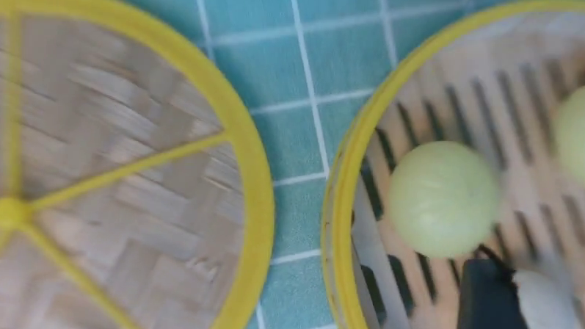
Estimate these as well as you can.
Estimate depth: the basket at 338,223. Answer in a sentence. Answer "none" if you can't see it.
The estimated depth of the basket at 338,223 from the camera is 29.0 centimetres.
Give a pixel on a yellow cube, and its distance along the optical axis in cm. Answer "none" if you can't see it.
none
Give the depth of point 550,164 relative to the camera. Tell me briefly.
Looking through the camera, point 550,164 is about 33.0 centimetres away.
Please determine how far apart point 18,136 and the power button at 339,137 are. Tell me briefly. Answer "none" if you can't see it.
none
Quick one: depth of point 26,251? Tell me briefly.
The depth at point 26,251 is 30.8 centimetres.
